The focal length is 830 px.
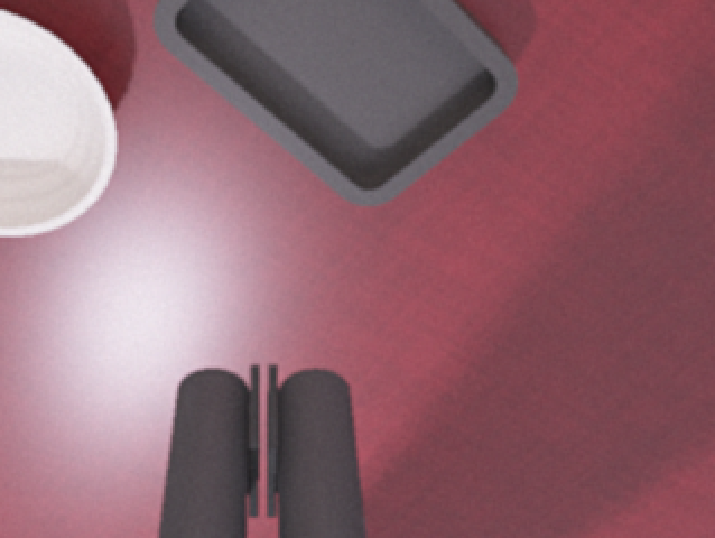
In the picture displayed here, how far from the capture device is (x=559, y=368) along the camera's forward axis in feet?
1.19

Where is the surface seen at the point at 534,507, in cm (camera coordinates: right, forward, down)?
(8.3, 41.9, 11.2)

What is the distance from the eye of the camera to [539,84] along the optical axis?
278 mm

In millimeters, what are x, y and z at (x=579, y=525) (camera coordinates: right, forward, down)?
(105, 429, 122)

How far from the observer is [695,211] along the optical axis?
31.5 centimetres

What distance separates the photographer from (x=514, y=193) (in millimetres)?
305

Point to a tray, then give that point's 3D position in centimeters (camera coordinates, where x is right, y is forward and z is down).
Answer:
(332,34), at (-0.8, 25.9, -7.5)

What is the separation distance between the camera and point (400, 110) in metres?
0.28

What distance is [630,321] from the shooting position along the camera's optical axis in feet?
1.14

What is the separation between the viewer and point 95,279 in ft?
1.04

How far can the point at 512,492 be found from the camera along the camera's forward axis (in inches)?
16.19
